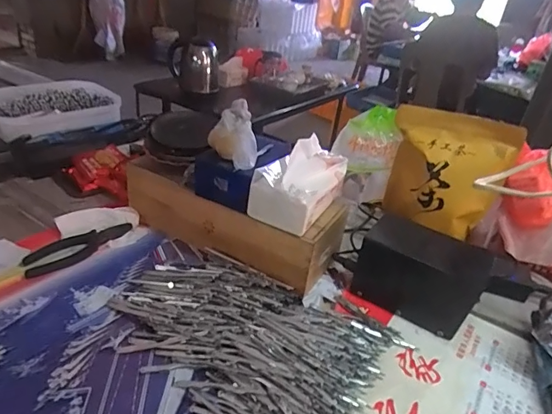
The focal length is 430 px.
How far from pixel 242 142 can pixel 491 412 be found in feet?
1.431

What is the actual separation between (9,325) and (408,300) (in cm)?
50.3

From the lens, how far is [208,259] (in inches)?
25.96

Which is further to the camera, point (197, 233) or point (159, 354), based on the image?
point (197, 233)

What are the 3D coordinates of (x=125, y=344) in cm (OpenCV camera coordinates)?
(-17.8, 16.1, 50.8)

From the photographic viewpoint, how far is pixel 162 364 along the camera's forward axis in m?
0.488

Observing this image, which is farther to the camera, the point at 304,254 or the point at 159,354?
the point at 304,254

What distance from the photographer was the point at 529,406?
0.503 metres

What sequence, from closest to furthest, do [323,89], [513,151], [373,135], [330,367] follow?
[330,367] → [513,151] → [373,135] → [323,89]

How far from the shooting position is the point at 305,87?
6.617ft

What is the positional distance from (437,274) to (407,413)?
0.173 m

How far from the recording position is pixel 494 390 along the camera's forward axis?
51.7 cm

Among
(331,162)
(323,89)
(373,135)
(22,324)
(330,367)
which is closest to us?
(330,367)

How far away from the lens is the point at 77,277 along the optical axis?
0.598 meters

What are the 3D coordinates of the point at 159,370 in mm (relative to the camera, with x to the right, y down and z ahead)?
(-131, 183, 483)

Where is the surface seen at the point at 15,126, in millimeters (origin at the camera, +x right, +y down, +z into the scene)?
(-552, -169, 912)

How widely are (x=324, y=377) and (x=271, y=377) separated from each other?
0.056 meters

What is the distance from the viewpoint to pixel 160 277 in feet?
1.967

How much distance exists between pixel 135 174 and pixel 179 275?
0.644 ft

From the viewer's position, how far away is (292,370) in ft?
1.506

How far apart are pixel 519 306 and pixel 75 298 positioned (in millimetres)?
634

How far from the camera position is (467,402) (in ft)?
1.626
